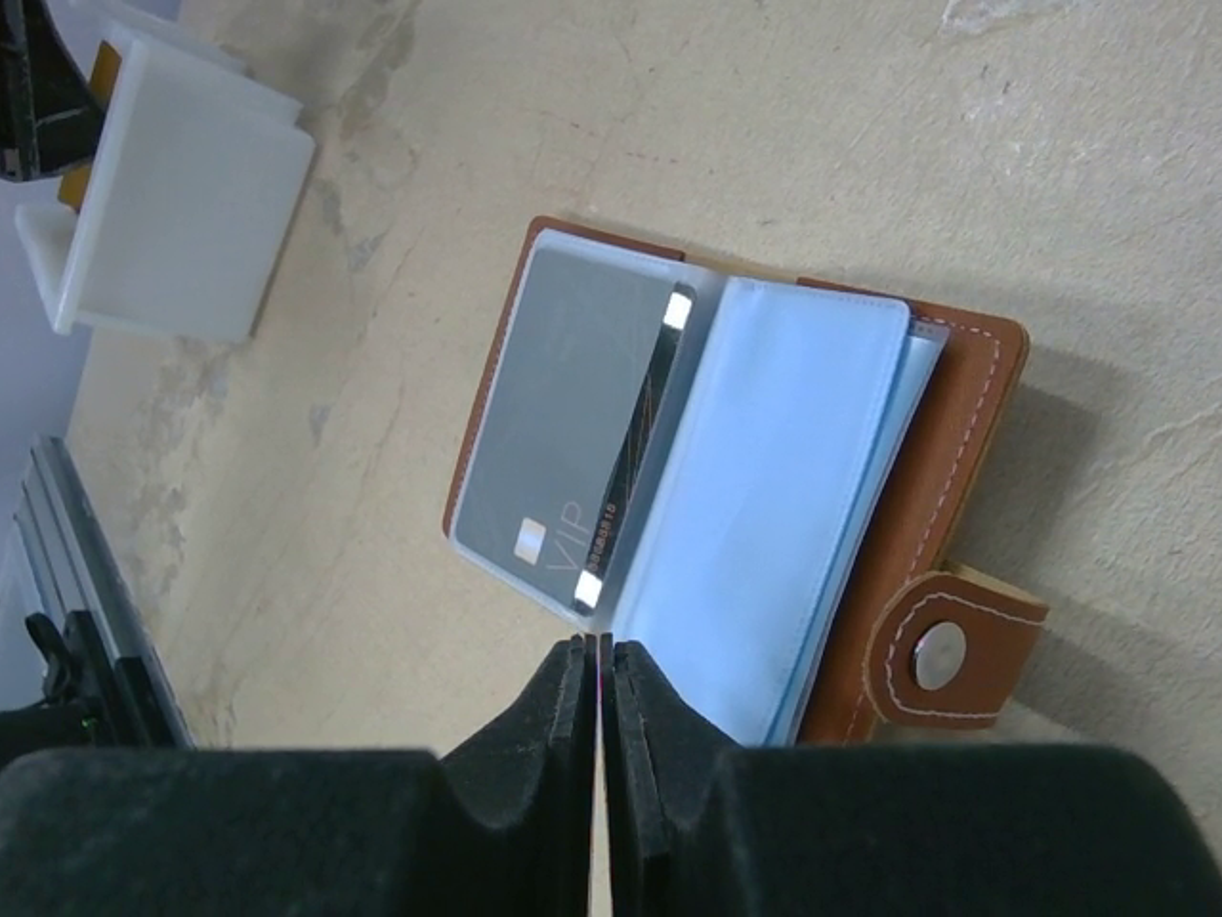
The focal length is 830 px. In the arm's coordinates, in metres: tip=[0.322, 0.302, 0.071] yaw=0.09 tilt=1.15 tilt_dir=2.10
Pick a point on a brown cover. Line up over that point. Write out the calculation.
Brown cover: at (907, 593)
Spot straight below the gripper: (715, 614)
Offset right in the picture ≈ 0.050 m
Offset up in the picture ≈ 0.004 m
Picture right, in the arm's axes = (cos(yaw), sin(yaw)) = (cos(0.09), sin(0.09)) = (0.996, 0.090)
Picture up, in the arm's axes = (-sin(yaw), cos(yaw)) = (-0.090, 0.996)
Move = offset right × picture right + offset up × picture up = 0.050 × (0.996, 0.090) + 0.004 × (-0.090, 0.996) = (0.049, 0.008) m
New position = tip + move = (0.322, 0.302) + (0.049, 0.008) = (0.371, 0.310) m
Length of the move = √(0.049² + 0.008²) = 0.050 m
Lined up already (within 0.02 m)? 0.050 ≥ 0.02, so no
